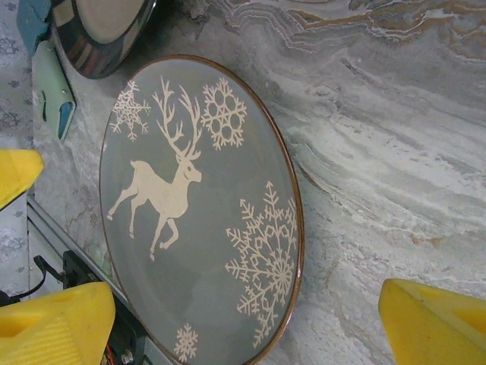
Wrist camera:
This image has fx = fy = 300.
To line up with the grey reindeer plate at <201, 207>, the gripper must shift left.
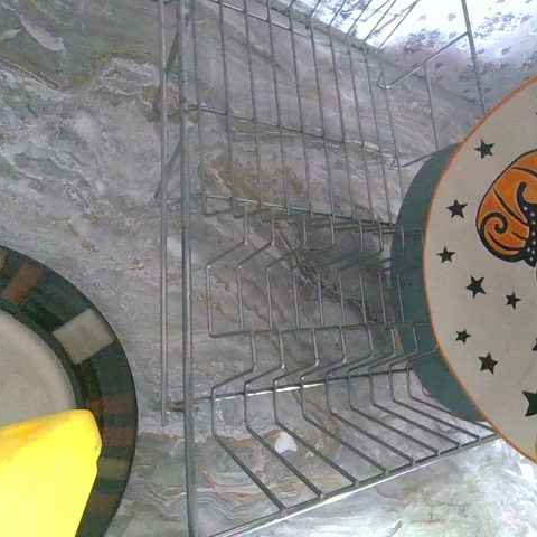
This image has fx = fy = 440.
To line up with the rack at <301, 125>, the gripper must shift left.
